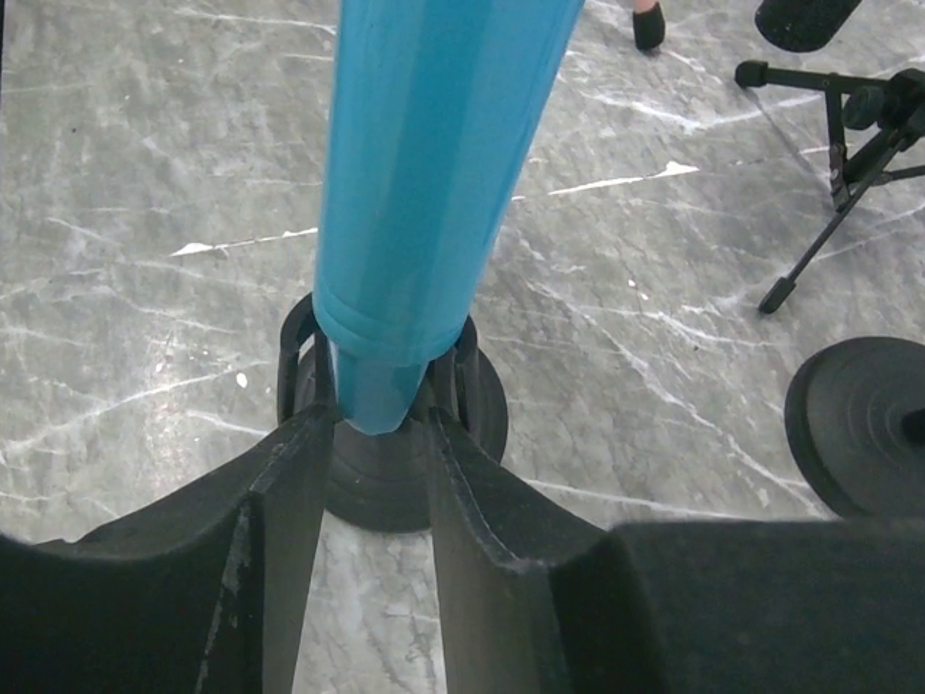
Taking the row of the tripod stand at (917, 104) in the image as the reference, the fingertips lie below it.
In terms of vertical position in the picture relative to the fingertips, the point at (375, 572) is further down.
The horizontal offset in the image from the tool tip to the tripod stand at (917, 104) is 267 mm right.
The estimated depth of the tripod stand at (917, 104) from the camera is 311 mm.
